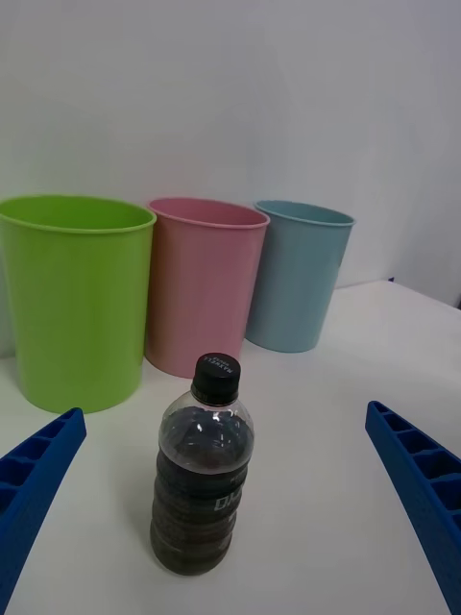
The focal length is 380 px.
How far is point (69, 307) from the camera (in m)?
0.38
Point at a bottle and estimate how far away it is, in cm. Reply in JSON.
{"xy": [206, 447], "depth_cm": 24.3}
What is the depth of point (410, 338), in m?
0.74
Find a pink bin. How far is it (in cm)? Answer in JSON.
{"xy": [202, 270], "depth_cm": 45.5}
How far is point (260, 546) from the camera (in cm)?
31.9
